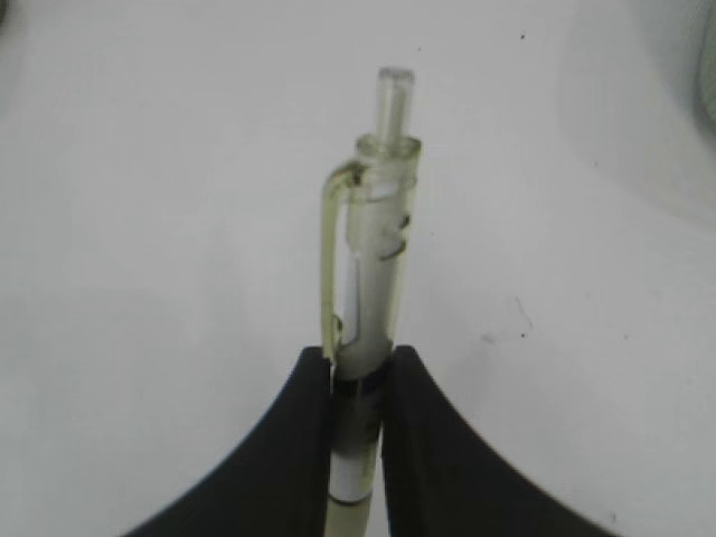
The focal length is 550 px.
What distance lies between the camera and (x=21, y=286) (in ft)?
0.827

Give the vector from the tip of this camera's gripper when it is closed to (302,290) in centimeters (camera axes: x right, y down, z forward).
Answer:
(-2.4, -0.6, 11.8)

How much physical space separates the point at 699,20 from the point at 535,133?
85 mm

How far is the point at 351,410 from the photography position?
0.114m

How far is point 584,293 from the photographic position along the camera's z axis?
227 millimetres

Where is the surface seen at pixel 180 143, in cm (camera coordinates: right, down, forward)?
(-8.2, -4.7, 25.3)

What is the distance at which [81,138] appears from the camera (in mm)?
258

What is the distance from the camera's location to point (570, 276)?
9.00 inches

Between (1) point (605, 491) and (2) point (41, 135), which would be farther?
(2) point (41, 135)

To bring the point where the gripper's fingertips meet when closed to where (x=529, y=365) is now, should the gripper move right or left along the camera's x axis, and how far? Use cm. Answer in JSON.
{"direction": "right", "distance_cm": 7.1}

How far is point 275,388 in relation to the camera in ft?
0.770

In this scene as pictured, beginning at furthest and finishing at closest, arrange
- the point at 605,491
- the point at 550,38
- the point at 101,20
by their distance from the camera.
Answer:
the point at 101,20
the point at 550,38
the point at 605,491

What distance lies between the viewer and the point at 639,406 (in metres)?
0.220

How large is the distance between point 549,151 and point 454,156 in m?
0.040

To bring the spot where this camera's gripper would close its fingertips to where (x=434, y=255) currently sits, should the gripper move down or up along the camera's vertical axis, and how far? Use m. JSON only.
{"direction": "up", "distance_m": 0.022}

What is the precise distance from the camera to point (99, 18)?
263 millimetres

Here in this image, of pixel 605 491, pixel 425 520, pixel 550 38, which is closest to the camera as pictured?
pixel 425 520

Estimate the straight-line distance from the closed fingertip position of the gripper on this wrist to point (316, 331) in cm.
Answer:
11.7

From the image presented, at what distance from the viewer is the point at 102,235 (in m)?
0.251

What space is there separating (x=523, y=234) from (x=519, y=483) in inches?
6.83

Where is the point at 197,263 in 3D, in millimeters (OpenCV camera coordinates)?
(-73, 8, 245)

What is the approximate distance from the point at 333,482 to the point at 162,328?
14.5 cm

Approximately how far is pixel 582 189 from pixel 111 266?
0.209m

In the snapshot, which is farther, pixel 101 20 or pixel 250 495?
pixel 101 20

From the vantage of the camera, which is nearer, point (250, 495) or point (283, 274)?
point (250, 495)

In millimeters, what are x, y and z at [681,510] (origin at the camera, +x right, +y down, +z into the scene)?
(125, 102, 214)

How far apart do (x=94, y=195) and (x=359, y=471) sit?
7.63 inches
